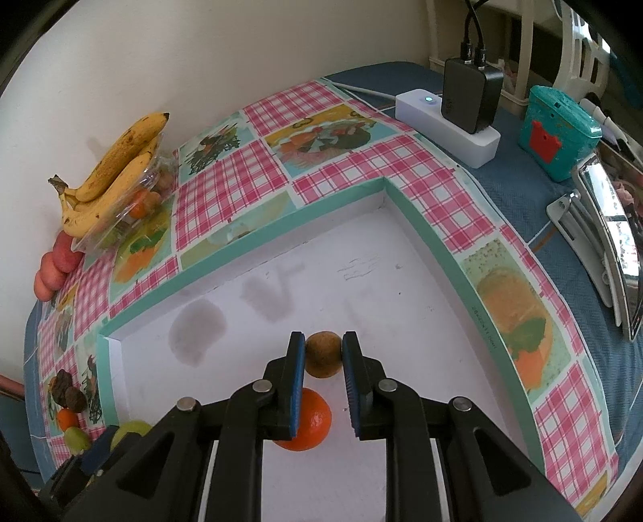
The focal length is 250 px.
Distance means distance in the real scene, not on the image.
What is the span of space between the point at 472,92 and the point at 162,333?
0.329 meters

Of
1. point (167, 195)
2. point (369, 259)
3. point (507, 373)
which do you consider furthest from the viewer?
point (167, 195)

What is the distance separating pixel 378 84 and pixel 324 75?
108 mm

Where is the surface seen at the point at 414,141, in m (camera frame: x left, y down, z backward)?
(-0.087, -0.125, -0.193)

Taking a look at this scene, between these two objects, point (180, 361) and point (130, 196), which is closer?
point (180, 361)

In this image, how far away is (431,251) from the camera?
0.140 meters

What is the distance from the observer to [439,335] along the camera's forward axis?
0.133 meters

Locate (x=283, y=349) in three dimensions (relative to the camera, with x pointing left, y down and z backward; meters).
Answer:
(0.023, 0.046, -0.151)

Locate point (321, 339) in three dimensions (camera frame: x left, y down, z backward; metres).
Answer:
(0.000, 0.033, -0.125)

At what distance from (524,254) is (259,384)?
0.639 ft

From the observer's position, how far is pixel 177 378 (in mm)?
158

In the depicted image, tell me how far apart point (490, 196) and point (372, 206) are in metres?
0.107

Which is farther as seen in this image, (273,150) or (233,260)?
(273,150)

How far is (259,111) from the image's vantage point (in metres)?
0.296

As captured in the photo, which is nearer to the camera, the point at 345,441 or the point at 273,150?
the point at 345,441

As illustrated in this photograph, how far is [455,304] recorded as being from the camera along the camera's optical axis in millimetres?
132

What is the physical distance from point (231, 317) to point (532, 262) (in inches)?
9.10

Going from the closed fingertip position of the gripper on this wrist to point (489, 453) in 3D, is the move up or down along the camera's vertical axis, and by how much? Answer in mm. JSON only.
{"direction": "down", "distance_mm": 17}

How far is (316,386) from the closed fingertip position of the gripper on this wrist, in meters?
0.031

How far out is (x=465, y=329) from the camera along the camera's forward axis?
0.419ft

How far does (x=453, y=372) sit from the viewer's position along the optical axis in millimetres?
122

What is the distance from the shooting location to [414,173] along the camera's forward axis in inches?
7.13

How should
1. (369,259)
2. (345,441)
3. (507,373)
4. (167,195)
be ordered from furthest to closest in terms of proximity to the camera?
(167,195) → (369,259) → (345,441) → (507,373)

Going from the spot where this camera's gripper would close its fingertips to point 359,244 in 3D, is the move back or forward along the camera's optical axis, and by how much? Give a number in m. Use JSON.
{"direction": "forward", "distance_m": 0.040}

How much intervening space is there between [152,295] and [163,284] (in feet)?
0.056

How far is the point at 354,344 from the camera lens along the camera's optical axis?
0.106 m

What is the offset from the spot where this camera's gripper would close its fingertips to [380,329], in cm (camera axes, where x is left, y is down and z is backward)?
(-3.5, -0.4, -1.4)
